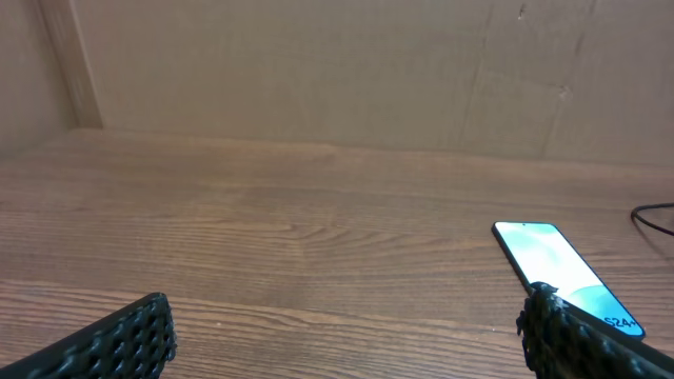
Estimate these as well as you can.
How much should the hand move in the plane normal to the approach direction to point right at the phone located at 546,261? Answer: The sideways and vertical offset from the gripper's axis to the phone located at 546,261 is 21.8 centimeters to the right and 15.1 centimeters down.
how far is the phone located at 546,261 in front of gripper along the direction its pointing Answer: The forward offset of the phone located at 546,261 from the gripper's fingertips along the approach axis is 21.5 centimeters.
